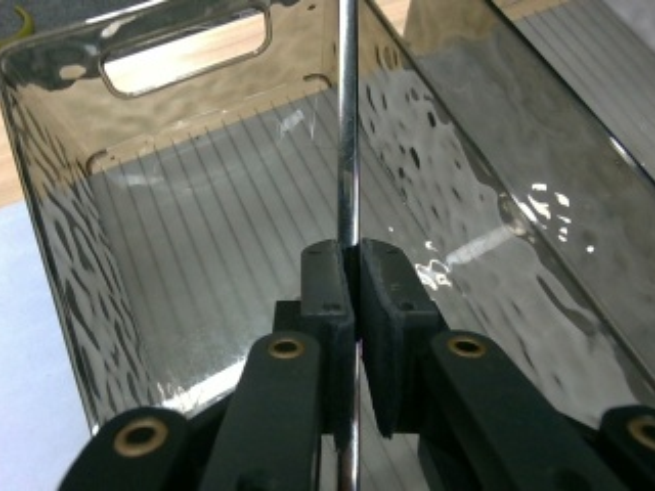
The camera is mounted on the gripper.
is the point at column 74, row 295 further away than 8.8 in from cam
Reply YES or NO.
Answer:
NO
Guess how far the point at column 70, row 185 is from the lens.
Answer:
20 cm
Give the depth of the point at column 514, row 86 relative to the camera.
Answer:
20 cm
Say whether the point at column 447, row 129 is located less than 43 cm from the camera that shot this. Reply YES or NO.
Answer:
YES
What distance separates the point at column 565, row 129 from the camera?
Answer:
18 cm
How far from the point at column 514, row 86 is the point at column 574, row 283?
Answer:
10 cm
